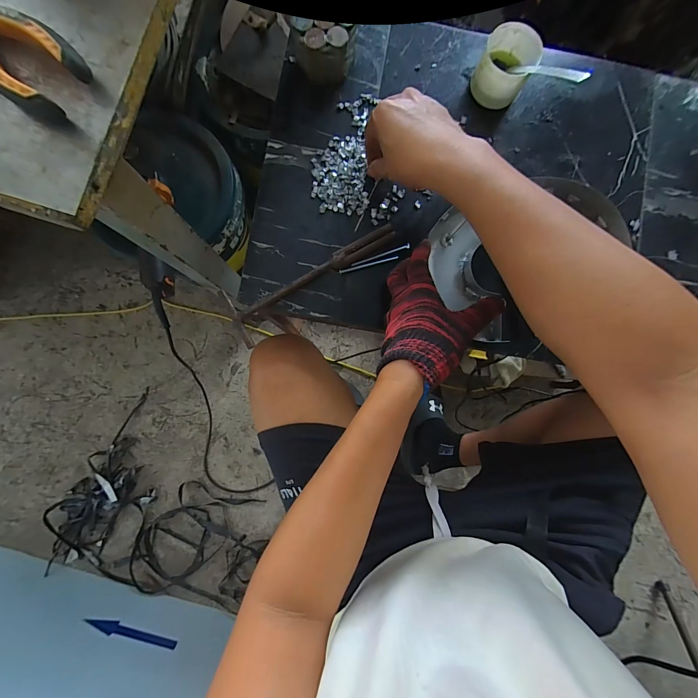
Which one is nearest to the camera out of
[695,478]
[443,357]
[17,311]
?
[695,478]

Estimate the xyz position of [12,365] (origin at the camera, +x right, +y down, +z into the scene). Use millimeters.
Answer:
(-950, 47, 940)

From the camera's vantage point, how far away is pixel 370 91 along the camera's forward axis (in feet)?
1.408

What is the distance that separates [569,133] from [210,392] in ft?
3.142

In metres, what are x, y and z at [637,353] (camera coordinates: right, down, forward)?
(0.191, 0.003, 0.220)

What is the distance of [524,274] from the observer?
10.88 inches

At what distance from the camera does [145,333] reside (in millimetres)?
975

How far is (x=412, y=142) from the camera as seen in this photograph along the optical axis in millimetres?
305

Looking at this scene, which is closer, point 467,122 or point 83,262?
point 467,122

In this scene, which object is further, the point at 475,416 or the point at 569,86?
the point at 475,416

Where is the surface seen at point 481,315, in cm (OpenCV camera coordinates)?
(13.2, -3.3, 33.4)

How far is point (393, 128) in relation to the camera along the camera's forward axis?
1.042 feet

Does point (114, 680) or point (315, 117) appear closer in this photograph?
point (315, 117)

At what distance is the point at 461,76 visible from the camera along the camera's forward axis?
0.435m

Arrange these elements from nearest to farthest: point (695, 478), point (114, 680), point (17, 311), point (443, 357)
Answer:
point (695, 478) < point (443, 357) < point (114, 680) < point (17, 311)

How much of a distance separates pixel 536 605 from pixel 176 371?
965 millimetres

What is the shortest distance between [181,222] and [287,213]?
143mm

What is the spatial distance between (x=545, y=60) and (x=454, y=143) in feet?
1.029

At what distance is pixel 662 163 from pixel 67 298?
4.427 feet

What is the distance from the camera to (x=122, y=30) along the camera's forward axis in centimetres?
24.2

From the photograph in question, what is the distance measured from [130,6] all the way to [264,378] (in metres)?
0.357

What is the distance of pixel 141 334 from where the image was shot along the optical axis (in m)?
0.976

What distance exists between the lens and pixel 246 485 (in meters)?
0.962
